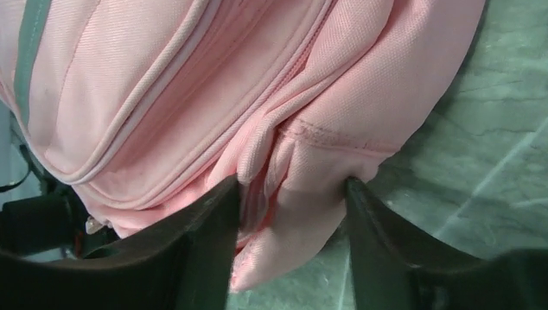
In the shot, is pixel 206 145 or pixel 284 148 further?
pixel 206 145

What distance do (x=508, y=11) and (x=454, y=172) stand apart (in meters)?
0.063

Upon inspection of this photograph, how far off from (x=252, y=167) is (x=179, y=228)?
0.045m

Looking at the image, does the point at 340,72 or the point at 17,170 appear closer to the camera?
the point at 340,72

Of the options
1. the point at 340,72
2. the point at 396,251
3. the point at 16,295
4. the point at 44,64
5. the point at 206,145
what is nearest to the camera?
the point at 16,295

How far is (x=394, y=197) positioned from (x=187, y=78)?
10.2cm

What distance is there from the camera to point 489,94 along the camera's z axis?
13.1 centimetres

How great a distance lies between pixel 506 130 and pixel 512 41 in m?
0.032

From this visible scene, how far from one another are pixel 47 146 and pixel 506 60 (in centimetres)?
23.3

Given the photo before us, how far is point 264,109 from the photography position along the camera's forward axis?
13.5 cm

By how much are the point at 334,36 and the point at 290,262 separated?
9.6cm

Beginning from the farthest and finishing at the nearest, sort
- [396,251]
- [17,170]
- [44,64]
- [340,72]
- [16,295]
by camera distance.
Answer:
[17,170], [44,64], [340,72], [396,251], [16,295]

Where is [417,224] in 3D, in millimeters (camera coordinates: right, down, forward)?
(63, 30, 159)

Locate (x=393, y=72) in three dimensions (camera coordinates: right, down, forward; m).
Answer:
(0.039, -0.027, 0.118)

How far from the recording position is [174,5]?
126 millimetres

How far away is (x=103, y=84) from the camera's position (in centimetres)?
15.7

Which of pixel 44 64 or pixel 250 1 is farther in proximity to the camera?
pixel 44 64

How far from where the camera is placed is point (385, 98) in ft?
0.402

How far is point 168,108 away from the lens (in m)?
0.159

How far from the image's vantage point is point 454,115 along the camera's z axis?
142mm

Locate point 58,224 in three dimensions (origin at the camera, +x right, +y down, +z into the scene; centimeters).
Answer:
(-23.1, 7.4, 42.8)

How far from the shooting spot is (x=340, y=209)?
0.152 metres

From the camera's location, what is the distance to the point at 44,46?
17.3 cm
